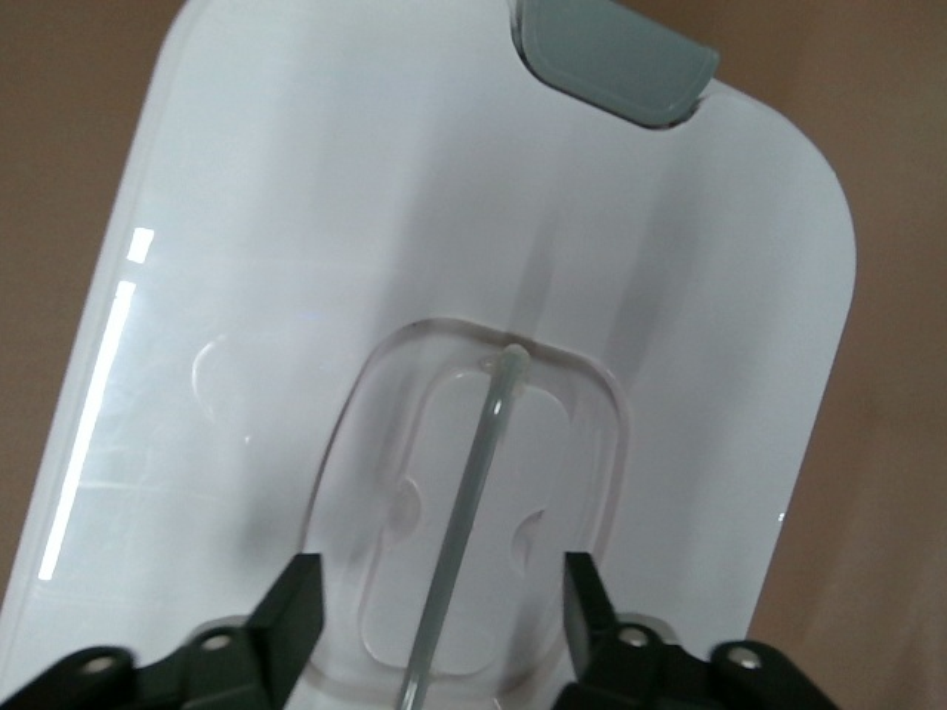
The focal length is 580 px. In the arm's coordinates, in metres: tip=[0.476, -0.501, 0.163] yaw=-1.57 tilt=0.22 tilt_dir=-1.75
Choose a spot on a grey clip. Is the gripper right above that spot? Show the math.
Grey clip: at (597, 51)
Spot straight below the gripper: (427, 531)
Gap right in the image: about 0.066 m
Gap up in the image: about 0.165 m
Image right, in the arm's axes = (cos(yaw), sin(yaw)) = (cos(-1.57), sin(-1.57)) = (0.001, -1.000)
Image up, in the arm's axes = (-sin(yaw), cos(yaw)) = (1.000, 0.001)
Move = gap right * image right + gap up * image up = 0.066 * (0.001, -1.000) + 0.165 * (1.000, 0.001) = (0.165, -0.066) m
Target = tip + move = (0.476, -0.501) + (0.165, -0.066) = (0.641, -0.567) m
Distance to move = sqrt(0.165^2 + (-0.066)^2) = 0.178 m
Lined up (within 0.02 m)? 0.178 >= 0.02, so no
